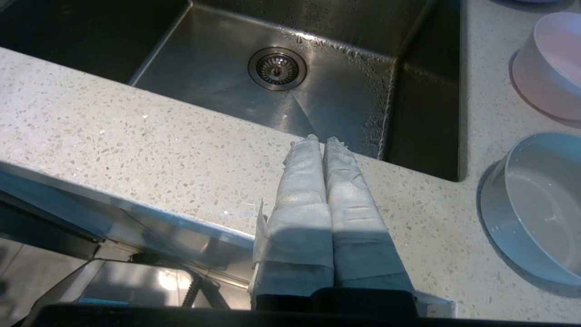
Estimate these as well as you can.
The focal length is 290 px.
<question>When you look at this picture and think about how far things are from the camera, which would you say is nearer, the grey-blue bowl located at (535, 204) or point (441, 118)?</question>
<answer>For the grey-blue bowl located at (535, 204) versus point (441, 118), closer to the camera is the grey-blue bowl located at (535, 204).</answer>
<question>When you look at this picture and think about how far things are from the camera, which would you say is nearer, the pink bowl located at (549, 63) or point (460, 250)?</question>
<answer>For the pink bowl located at (549, 63) versus point (460, 250), closer to the camera is point (460, 250).</answer>
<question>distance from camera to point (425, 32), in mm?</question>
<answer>The depth of point (425, 32) is 504 millimeters.</answer>
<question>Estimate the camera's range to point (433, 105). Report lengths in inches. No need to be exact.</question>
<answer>In camera coordinates, point (433, 105) has a depth of 15 inches.</answer>
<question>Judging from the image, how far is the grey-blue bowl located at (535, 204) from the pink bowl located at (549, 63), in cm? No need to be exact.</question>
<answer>The segment joining the grey-blue bowl located at (535, 204) and the pink bowl located at (549, 63) has a length of 13 centimeters.</answer>
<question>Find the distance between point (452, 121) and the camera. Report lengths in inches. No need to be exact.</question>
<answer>Point (452, 121) is at a depth of 12 inches.</answer>
